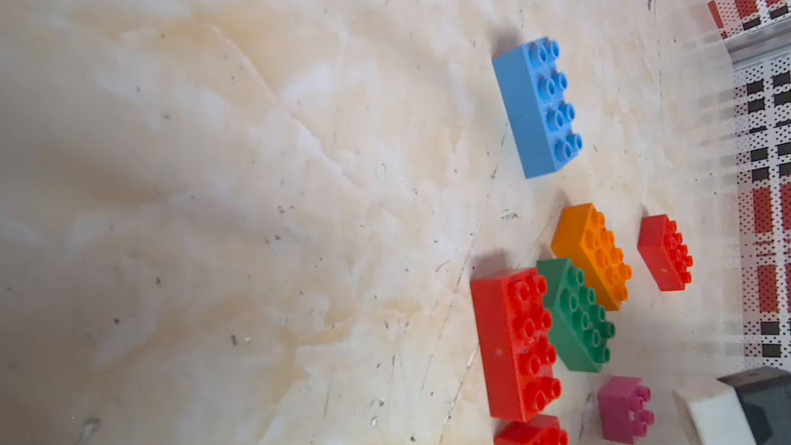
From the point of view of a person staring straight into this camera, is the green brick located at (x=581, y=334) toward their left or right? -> left
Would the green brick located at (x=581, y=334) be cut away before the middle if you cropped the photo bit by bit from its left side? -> no
